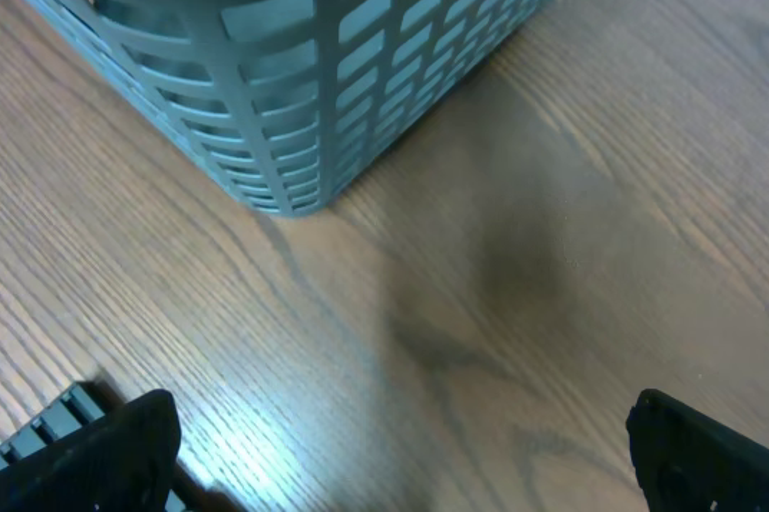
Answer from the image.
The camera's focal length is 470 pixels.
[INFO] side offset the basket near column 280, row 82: left 4.1 centimetres
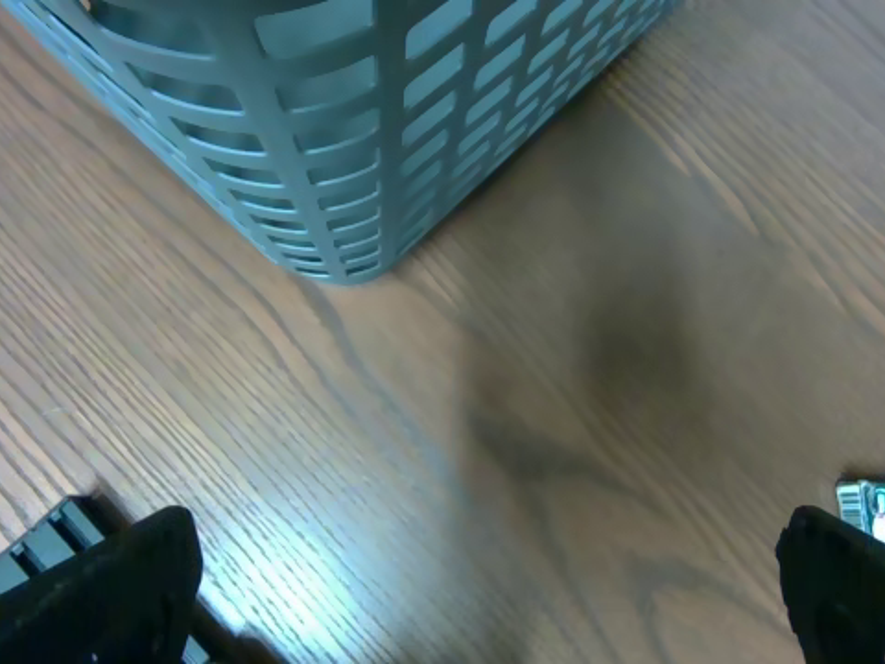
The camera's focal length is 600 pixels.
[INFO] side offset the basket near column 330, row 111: left 4.1 centimetres
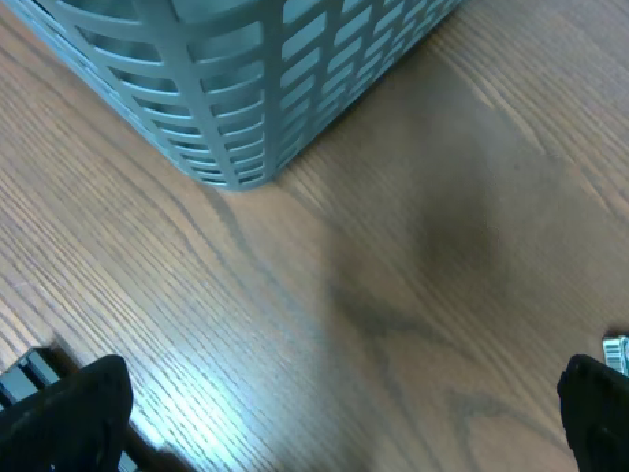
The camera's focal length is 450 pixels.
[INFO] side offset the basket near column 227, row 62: left 4.1 centimetres
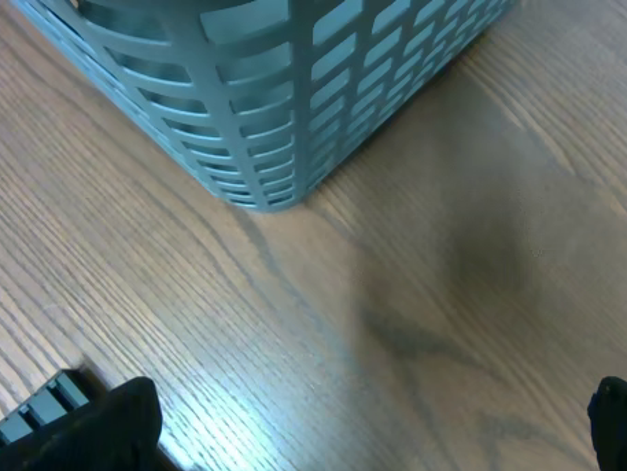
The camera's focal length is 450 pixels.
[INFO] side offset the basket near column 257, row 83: left 4.1 centimetres
